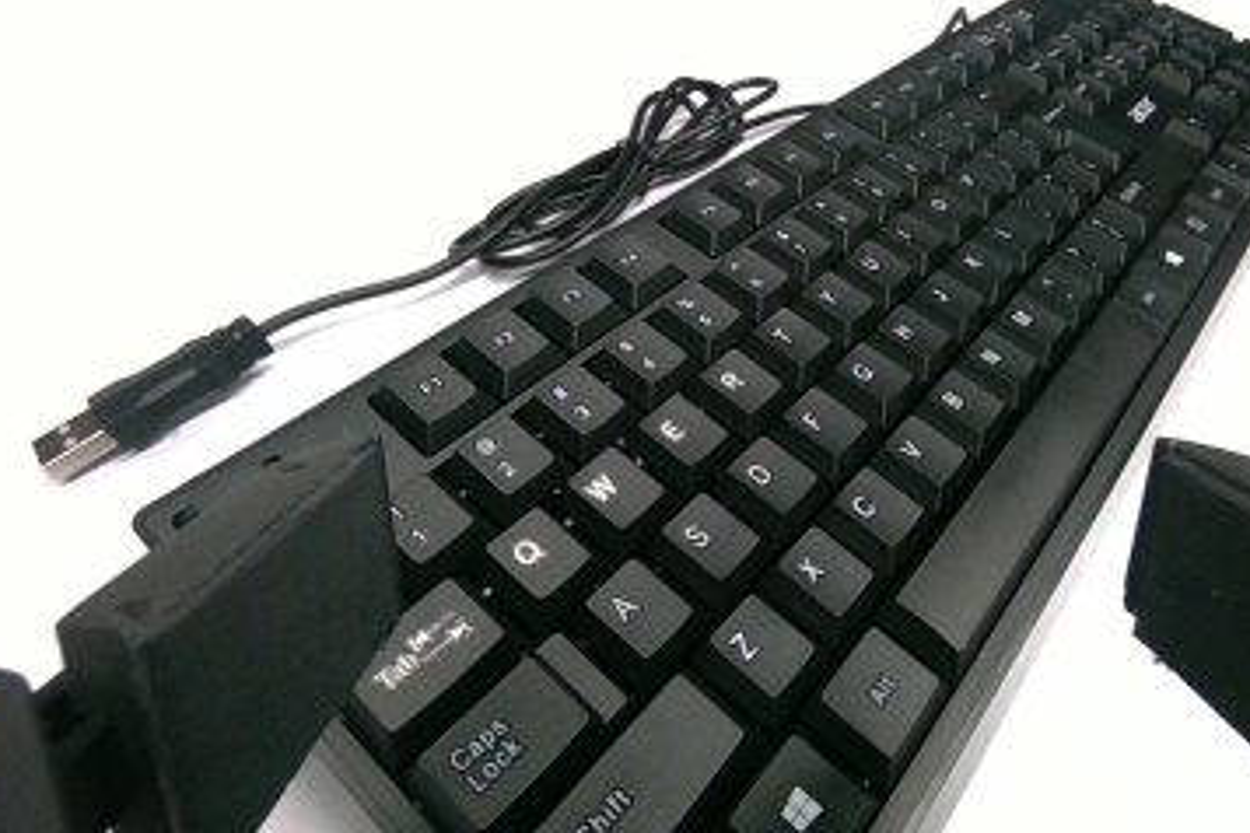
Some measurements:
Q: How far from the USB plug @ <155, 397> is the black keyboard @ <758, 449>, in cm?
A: 12.3 cm
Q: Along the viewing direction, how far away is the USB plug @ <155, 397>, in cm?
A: It's 15.4 cm away.
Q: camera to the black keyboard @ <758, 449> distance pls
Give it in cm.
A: It's 15.1 cm away.
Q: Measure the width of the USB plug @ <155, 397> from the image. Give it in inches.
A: I'd put it at 0.5 in.
